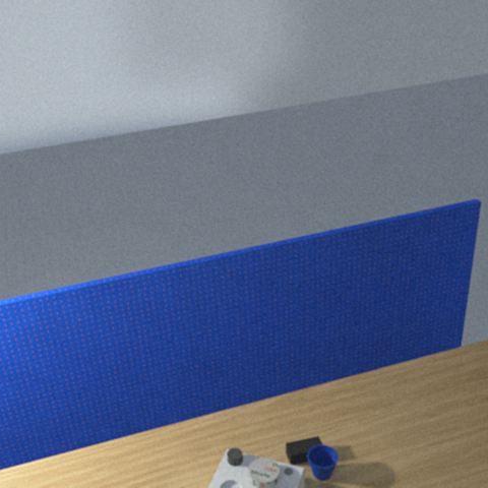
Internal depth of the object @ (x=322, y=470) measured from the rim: 3.7 cm
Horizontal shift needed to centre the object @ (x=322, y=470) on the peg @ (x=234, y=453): 15.9 cm
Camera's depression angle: 29°
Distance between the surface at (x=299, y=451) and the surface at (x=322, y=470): 6.6 cm
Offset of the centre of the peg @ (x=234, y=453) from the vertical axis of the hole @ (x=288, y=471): 9.7 cm
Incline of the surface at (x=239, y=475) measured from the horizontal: 1°
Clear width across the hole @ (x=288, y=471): 1.7 cm
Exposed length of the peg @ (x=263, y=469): 1.6 cm
